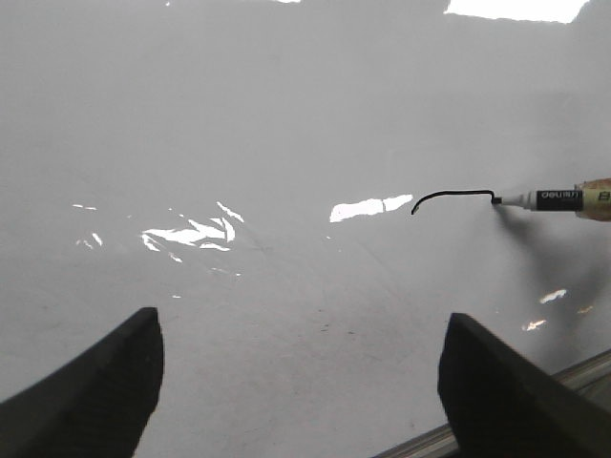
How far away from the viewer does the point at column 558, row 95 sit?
About 36.6 cm.

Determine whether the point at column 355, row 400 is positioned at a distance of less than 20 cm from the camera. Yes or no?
No.

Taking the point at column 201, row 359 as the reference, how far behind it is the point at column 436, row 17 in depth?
About 6.2 cm.

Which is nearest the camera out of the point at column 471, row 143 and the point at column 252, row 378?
The point at column 252, row 378.

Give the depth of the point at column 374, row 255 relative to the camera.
About 29.5 cm.

